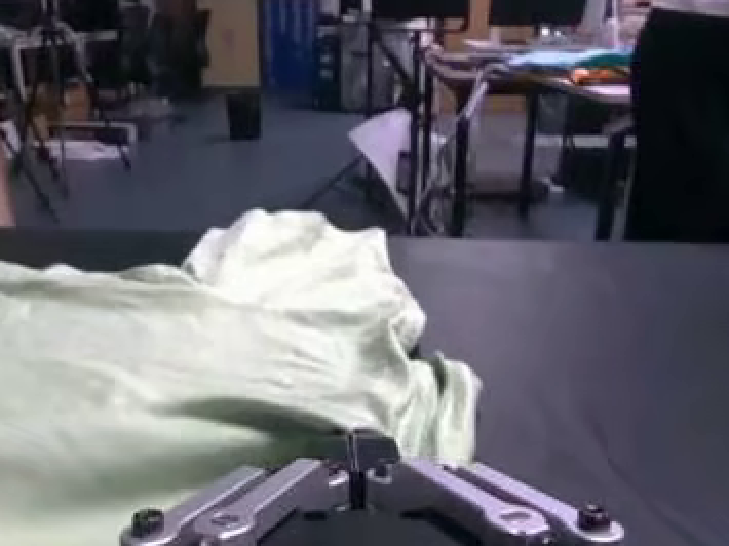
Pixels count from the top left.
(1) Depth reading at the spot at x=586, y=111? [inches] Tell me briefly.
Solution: I'd estimate 154.6 inches.
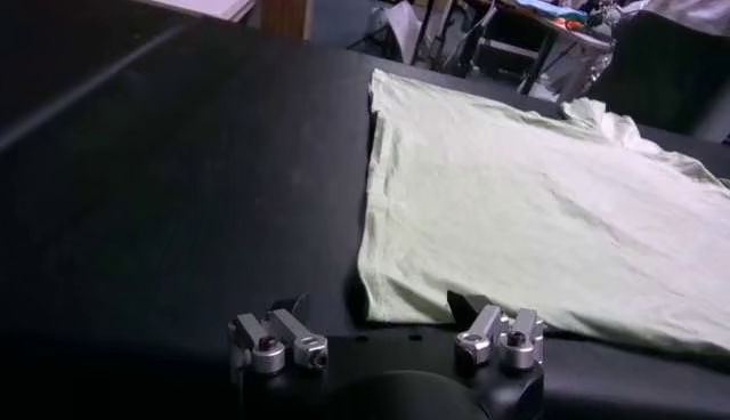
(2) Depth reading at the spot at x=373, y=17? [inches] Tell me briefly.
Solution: I'd estimate 150.2 inches.
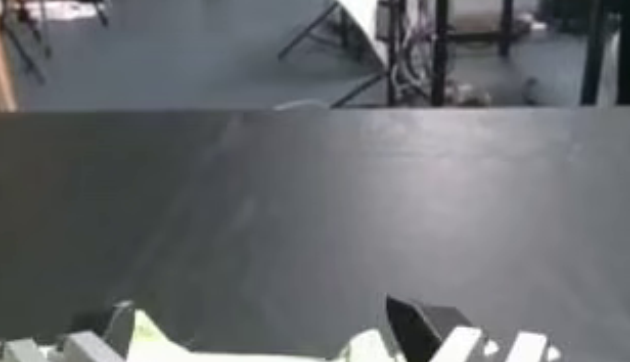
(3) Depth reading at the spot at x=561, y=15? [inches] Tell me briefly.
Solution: I'd estimate 152.9 inches.
